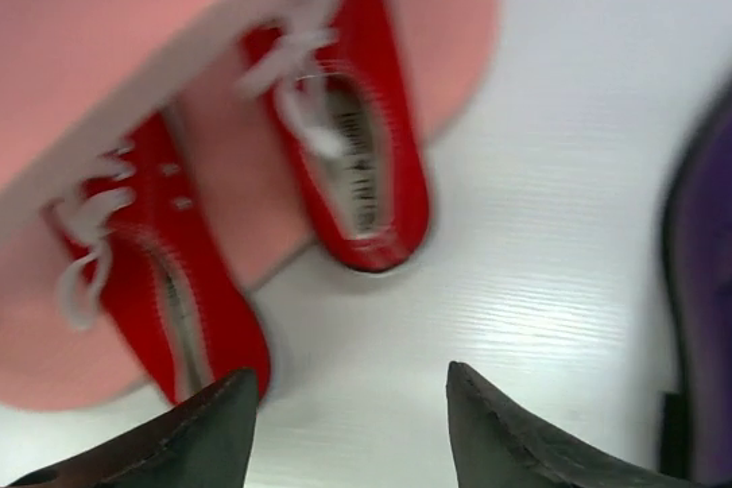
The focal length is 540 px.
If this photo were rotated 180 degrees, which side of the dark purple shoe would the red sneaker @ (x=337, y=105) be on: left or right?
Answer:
Right.
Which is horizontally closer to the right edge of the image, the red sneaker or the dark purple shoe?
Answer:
The dark purple shoe.
